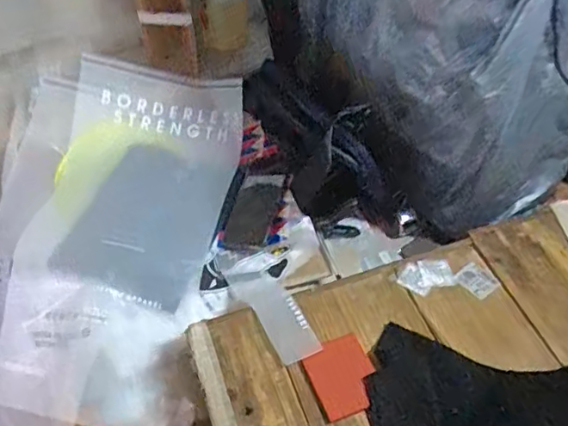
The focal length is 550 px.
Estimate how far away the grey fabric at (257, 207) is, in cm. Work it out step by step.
Opposite edges: (269, 175), (240, 249)
Actual size ≈ 12.6 cm
Apparent size = √((269 − 240)² + (249 − 175)²) = 79 px
Distance from the camera = focal length × actual size ÷ apparent size = 550 × 12.6 ÷ 79 = 87.7 cm
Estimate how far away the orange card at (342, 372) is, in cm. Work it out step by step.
Opposite edges: (327, 341), (360, 412)
Actual size ≈ 9.2 cm
Apparent size = √((360 − 327)² + (412 − 341)²) = 78 px
Distance from the camera = focal length × actual size ÷ apparent size = 550 × 9.2 ÷ 78 = 64.9 cm
